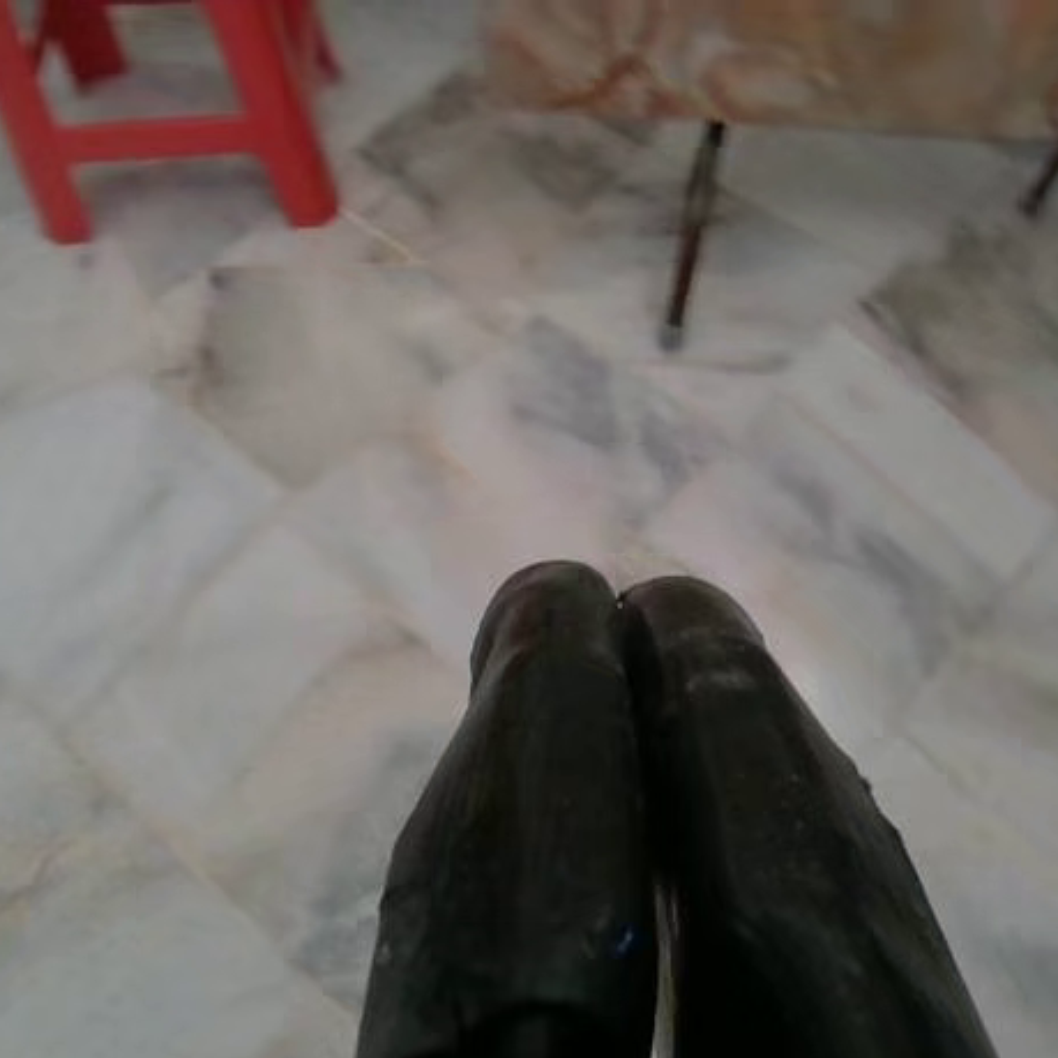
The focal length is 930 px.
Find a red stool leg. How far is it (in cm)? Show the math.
Pixel: (305, 178)
Opposite edges: (250, 116), (304, 96)
Size in pixels = √((304 − 250)² + (116 − 96)²) = 58 px
Real size ≈ 6.1 cm
Distance from the camera = focal length × real size / size in pixels = 930 × 6.1 / 58 = 97.8 cm
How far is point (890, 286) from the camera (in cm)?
105.1
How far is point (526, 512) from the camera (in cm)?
88.3
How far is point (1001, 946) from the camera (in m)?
0.718
